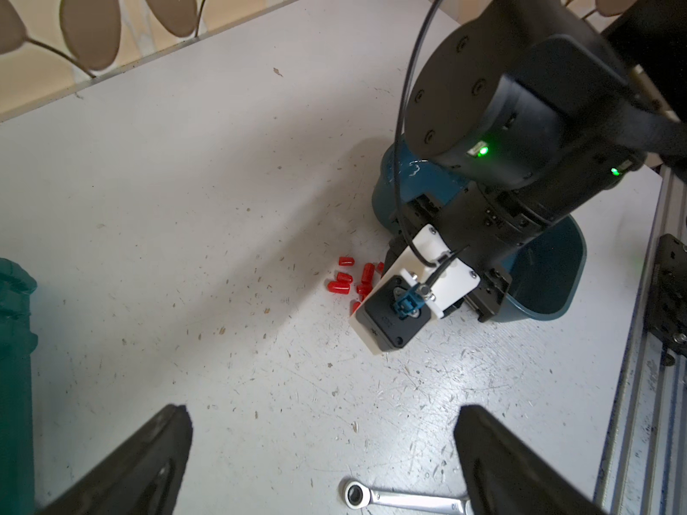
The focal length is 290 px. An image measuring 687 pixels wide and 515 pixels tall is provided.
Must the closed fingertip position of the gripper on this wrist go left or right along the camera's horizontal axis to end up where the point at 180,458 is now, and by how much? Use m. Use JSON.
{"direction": "left", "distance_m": 0.045}

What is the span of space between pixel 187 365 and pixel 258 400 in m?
0.07

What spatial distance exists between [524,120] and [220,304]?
0.27 meters

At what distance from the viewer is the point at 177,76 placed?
0.37 m

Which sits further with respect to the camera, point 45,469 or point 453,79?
point 45,469

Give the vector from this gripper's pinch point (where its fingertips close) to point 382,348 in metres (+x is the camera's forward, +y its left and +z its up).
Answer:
(0.080, -0.029, -0.002)

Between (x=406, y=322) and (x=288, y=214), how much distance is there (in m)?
0.21

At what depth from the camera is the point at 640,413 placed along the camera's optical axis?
0.36 m

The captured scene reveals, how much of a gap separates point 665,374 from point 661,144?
0.41 metres

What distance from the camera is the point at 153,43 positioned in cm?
38.0

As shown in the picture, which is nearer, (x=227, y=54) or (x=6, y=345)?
(x=6, y=345)

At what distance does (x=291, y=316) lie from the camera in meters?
0.29

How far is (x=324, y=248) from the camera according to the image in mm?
330

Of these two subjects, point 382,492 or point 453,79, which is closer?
point 453,79

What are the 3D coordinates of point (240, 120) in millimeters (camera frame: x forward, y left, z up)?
(368, 136, 168)

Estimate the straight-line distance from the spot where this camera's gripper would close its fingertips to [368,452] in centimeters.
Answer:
20.5

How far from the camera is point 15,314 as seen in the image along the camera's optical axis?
0.649 ft

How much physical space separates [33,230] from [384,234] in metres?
0.36

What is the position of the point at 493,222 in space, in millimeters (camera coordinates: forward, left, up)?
(197, -98, 21)

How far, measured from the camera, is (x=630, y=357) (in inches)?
15.40

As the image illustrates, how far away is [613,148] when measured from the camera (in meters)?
0.16

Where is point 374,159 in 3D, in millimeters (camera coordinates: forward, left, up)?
(405, -42, 128)

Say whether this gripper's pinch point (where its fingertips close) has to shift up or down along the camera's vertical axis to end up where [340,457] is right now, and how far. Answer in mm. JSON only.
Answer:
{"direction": "down", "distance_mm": 115}

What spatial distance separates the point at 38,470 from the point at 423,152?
33.0 centimetres

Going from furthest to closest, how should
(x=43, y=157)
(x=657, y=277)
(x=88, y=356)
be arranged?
1. (x=657, y=277)
2. (x=43, y=157)
3. (x=88, y=356)

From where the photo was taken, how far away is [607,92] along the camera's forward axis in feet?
0.43

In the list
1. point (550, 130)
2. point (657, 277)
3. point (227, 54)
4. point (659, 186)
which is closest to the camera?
point (550, 130)
